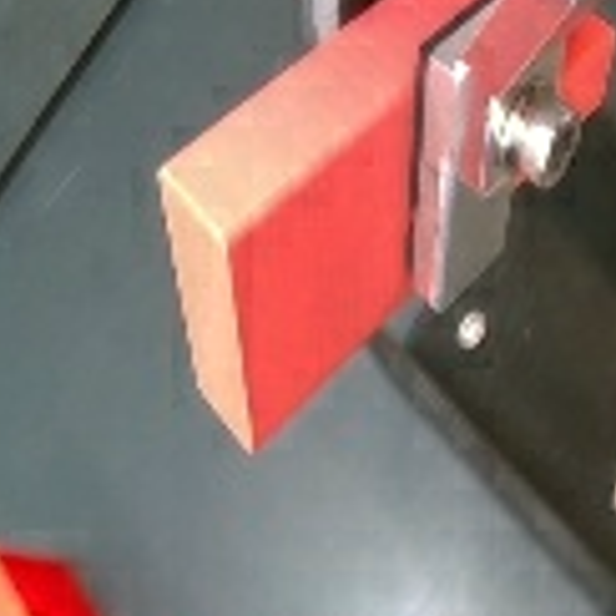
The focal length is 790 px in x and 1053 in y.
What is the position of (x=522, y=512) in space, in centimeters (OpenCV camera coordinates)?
(7.2, 5.1, 25.8)

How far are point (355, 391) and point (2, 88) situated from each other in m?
0.22

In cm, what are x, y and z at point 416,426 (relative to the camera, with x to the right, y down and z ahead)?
(4.5, 3.7, 32.2)

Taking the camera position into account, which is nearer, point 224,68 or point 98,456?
point 98,456

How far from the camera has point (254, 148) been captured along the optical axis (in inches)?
4.51

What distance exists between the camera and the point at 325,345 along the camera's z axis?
12.9cm

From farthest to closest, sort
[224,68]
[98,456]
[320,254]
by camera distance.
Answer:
1. [224,68]
2. [98,456]
3. [320,254]

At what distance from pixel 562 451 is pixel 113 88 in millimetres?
261

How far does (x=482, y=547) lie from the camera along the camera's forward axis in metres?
0.30

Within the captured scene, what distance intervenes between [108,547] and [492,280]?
0.19 meters

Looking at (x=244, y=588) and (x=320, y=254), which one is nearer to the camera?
(x=320, y=254)

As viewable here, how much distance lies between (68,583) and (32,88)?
18.8cm

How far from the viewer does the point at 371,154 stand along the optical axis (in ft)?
0.40

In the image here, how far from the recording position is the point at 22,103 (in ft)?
1.36

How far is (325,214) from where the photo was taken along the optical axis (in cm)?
11.7

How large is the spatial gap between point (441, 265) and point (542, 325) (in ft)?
0.62

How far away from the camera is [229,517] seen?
13.40 inches

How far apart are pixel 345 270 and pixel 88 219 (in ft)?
0.98

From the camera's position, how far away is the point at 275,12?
0.39 m

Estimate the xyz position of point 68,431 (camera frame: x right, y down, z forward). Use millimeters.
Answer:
(-112, 44, 377)

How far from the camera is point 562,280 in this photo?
12.12 inches

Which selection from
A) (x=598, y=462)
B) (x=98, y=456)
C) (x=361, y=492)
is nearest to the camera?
(x=598, y=462)

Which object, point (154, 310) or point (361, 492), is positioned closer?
point (361, 492)
